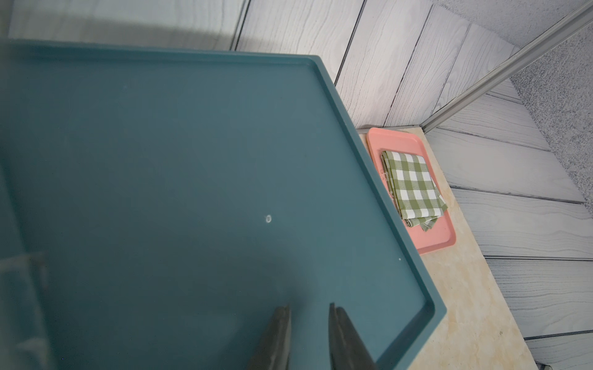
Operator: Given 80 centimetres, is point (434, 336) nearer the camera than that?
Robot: yes
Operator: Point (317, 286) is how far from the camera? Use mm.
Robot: ~117 millimetres
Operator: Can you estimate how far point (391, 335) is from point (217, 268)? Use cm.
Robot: ~10.7 centimetres
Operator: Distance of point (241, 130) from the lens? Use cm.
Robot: ~13.6 centimetres
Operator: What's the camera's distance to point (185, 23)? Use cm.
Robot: ~20.0 centimetres
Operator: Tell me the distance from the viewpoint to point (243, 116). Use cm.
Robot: ~14.0 centimetres
